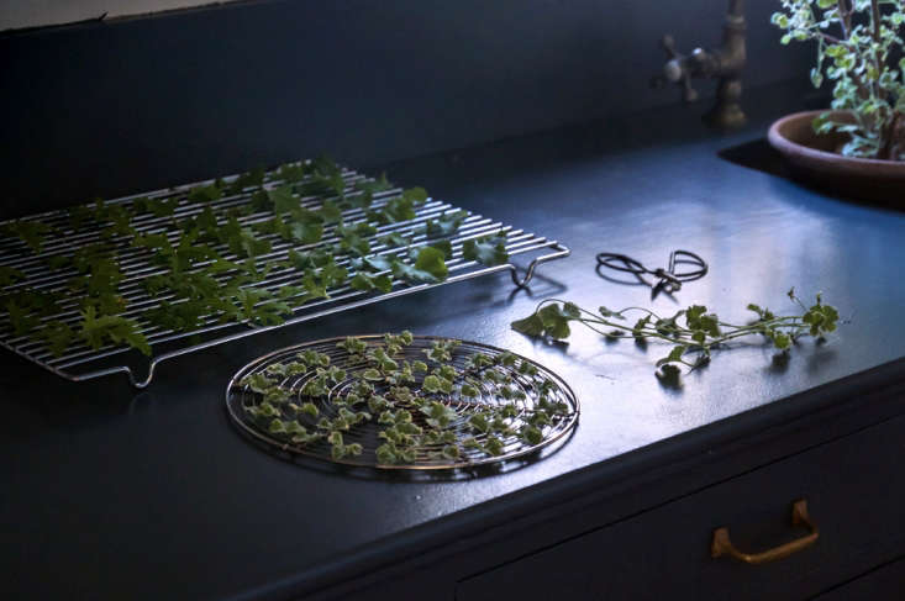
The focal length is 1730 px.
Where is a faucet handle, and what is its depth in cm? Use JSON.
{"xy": [678, 69], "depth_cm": 197.8}
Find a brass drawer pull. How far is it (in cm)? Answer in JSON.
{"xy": [774, 552], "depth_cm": 133.2}
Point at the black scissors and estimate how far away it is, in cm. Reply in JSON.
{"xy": [661, 274], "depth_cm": 152.7}
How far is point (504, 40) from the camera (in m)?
1.969
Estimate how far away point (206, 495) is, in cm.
120.5
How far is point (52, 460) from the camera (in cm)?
125.1
